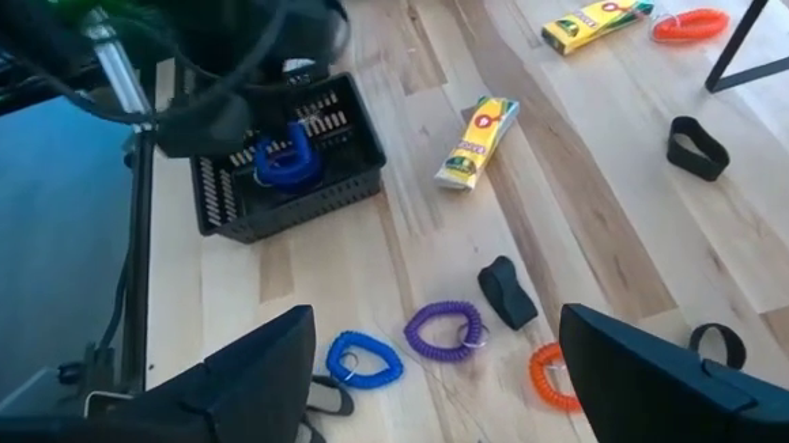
Where along the depth axis is the black clip at column 508, row 291, counting from the camera?
=> It's about 30.5 cm away.
What is the longest dimension of the black clip at column 508, row 291?
=> Approximately 4.9 cm.
